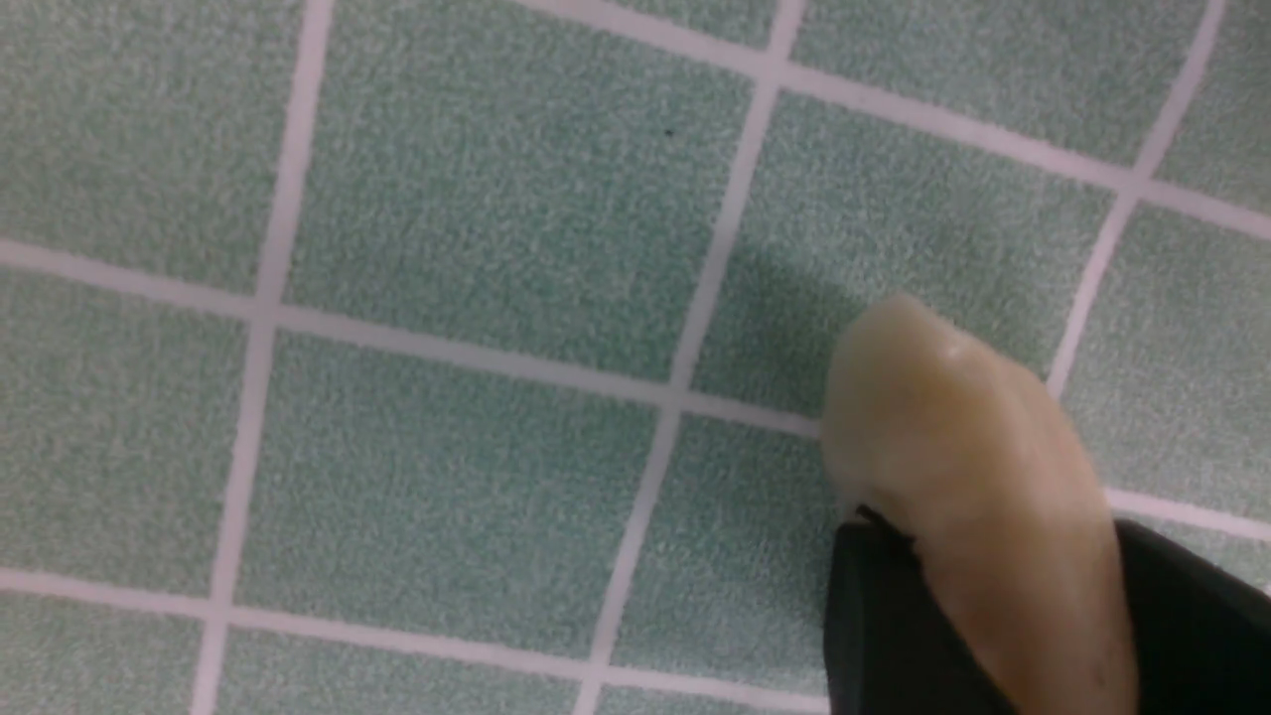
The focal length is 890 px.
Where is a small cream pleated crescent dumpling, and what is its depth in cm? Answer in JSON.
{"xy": [950, 448], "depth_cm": 9.9}
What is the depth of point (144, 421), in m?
0.100
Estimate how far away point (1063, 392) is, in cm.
11.6
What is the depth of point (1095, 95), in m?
0.105
